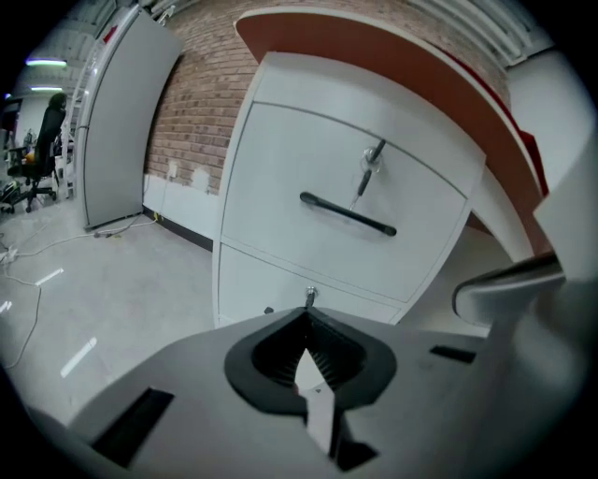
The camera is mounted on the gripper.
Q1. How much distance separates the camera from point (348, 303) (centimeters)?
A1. It's 20.2 centimeters away.

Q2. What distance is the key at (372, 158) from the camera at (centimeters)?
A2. It's roughly 12.5 centimeters from the lens.

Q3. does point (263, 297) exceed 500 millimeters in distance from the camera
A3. No

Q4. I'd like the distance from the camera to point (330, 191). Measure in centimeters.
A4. Point (330, 191) sits about 15.2 centimeters away.

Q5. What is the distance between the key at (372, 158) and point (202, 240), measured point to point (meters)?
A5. I get 1.007 meters.

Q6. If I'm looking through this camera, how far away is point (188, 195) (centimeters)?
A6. The depth is 76.7 centimeters.

